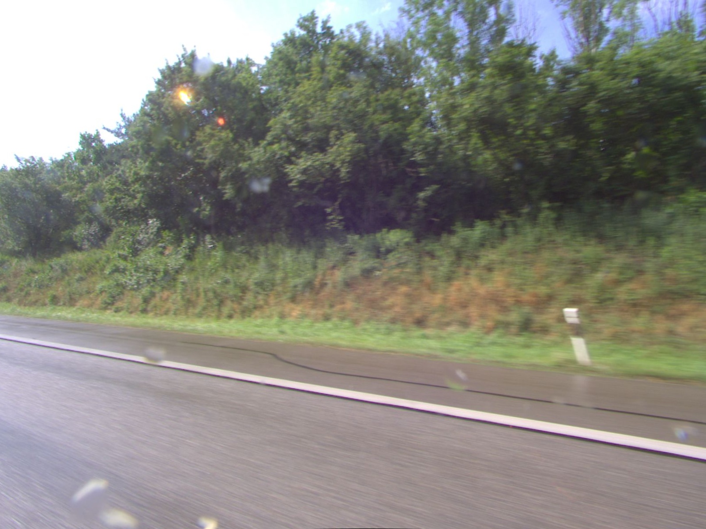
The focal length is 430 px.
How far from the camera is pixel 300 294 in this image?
15099 millimetres

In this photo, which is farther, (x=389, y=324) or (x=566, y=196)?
(x=566, y=196)

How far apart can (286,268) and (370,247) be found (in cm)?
353

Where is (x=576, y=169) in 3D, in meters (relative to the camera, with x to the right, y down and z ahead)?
(7.30, -2.99, 13.99)

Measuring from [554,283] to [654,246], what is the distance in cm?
286

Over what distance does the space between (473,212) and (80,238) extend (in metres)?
26.6

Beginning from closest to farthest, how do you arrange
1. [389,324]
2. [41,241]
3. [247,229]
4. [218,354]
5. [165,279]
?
[218,354] < [389,324] < [165,279] < [247,229] < [41,241]

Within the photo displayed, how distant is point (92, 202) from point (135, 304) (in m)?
17.5

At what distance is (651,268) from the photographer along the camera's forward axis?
10.2 m

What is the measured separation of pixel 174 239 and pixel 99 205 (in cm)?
1247

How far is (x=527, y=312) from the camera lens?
10.4 metres

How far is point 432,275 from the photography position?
43.8 ft

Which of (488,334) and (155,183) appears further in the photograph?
(155,183)

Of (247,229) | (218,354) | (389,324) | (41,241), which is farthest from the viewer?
(41,241)

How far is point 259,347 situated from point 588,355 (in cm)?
661

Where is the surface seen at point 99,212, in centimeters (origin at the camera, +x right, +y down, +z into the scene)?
(-1744, -347, 3043)

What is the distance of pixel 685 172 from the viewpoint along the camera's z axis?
1463 centimetres

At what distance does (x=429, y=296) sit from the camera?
40.7 ft

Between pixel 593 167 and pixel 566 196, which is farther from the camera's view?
pixel 566 196

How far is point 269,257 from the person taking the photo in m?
17.9

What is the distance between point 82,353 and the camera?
8.49 metres

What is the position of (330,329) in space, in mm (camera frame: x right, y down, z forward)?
(-634, 1794, 12402)

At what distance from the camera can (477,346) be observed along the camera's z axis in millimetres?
9669
